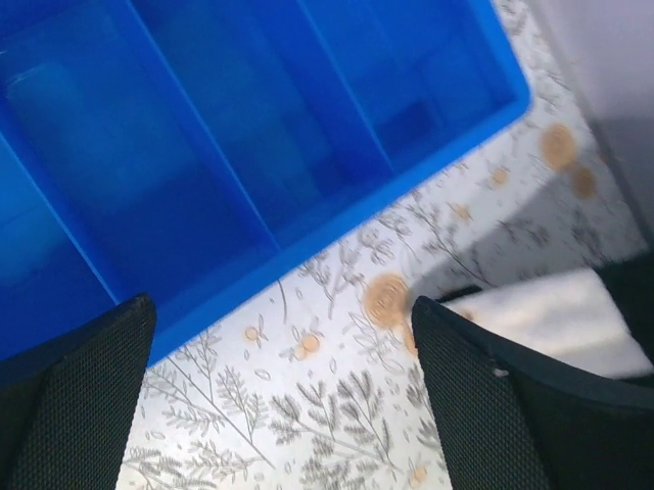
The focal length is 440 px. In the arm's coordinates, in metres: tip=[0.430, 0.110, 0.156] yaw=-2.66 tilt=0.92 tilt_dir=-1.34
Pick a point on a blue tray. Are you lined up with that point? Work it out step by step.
Blue tray: pixel (387, 185)
Going straight down, the gripper lands at: (246, 290)
Gap right in the picture ≈ 0.074 m
Gap up in the picture ≈ 0.054 m
Picture right, in the arm's axes = (cos(yaw), sin(yaw)) = (cos(-2.66), sin(-2.66)) = (-0.886, -0.463)
Picture up, in the arm's axes = (-sin(yaw), cos(yaw)) = (0.463, -0.886)
Move = gap right × picture right + gap up × picture up = 0.074 × (-0.886, -0.463) + 0.054 × (0.463, -0.886) = (-0.041, -0.082) m
New position = tip + move = (0.430, 0.110) + (-0.041, -0.082) = (0.389, 0.028) m
Length of the move = √((-0.041)² + (-0.082)²) = 0.092 m
Lined up (within 0.02 m)? 0.092 ≥ 0.02, so no
